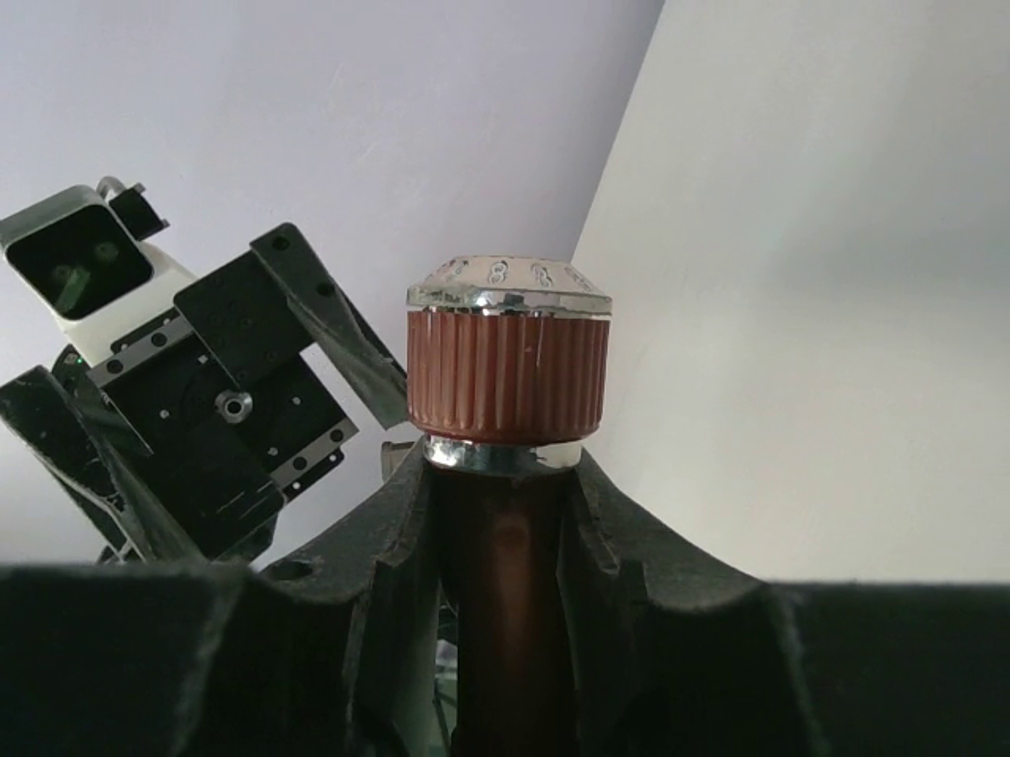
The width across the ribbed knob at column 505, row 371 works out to 3.7 centimeters.
